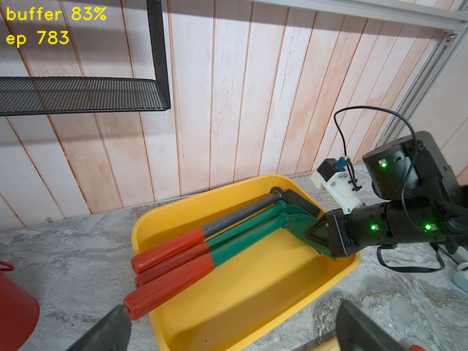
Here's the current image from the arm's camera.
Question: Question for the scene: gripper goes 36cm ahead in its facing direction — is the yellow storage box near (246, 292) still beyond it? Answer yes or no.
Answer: No

